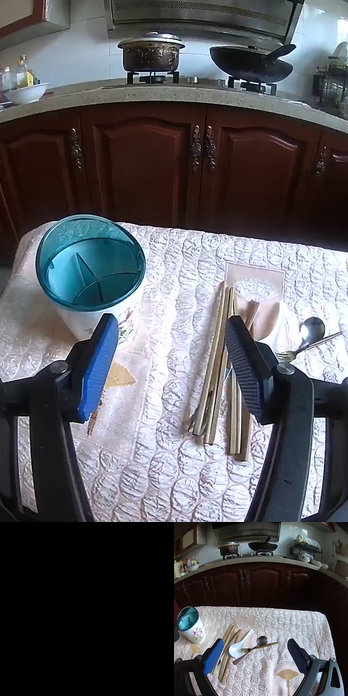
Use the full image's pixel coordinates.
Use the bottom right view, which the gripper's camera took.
Between the quilted desk @ (280, 618) and the spot at pixel (258, 579), the one more in the foreground is the quilted desk @ (280, 618).
In the depth comparison of the spot at pixel (238, 647) and the spot at pixel (283, 588), the closer one is the spot at pixel (238, 647).
The spot at pixel (229, 635) and the spot at pixel (261, 589) differ in depth, and the closer of them is the spot at pixel (229, 635).
Seen from the camera, the spot at pixel (309, 571) lies at a depth of 686 mm.
